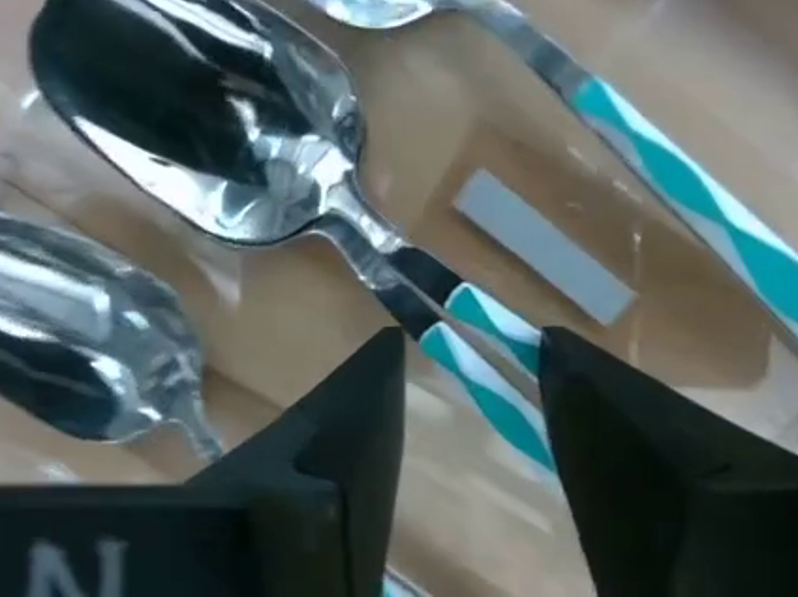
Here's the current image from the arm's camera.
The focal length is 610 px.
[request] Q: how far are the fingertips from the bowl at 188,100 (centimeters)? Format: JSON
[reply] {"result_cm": 6.8}
